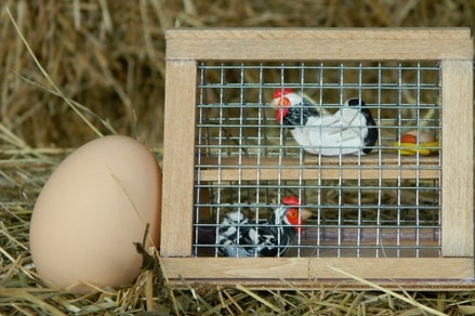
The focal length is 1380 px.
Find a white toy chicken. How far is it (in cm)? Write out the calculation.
Position in the image: (326, 127)
Endpoints: (271, 104), (375, 141)
Size in pixels = √((375 − 271)² + (141 − 104)²) = 110 px
True size ≈ 4.0 cm
Distance from the camera = focal length × true size / size in pixels = 1380 × 4.0 / 110 = 50.2 cm
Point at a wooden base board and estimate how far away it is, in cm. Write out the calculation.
Position in the image: (326, 272)
Endpoints: (163, 270), (473, 274)
Size in pixels = √((473 − 163)² + (274 − 270)²) = 310 px
True size ≈ 10.6 cm
Distance from the camera = focal length × true size / size in pixels = 1380 × 10.6 / 310 = 47.2 cm
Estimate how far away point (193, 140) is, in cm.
47.7
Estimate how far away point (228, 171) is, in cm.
48.0
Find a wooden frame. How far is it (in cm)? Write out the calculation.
Position in the image: (322, 50)
Endpoints: (165, 145), (472, 169)
Size in pixels = √((472 − 165)² + (169 − 145)²) = 308 px
True size ≈ 10.5 cm
Distance from the camera = focal length × true size / size in pixels = 1380 × 10.5 / 308 = 47.0 cm
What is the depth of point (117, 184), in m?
0.476
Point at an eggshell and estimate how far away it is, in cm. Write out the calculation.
Position in the image: (96, 215)
Endpoints: (58, 287), (135, 141)
Size in pixels = √((135 − 58)² + (287 − 141)²) = 165 px
True size ≈ 5.7 cm
Distance from the camera = focal length × true size / size in pixels = 1380 × 5.7 / 165 = 47.7 cm
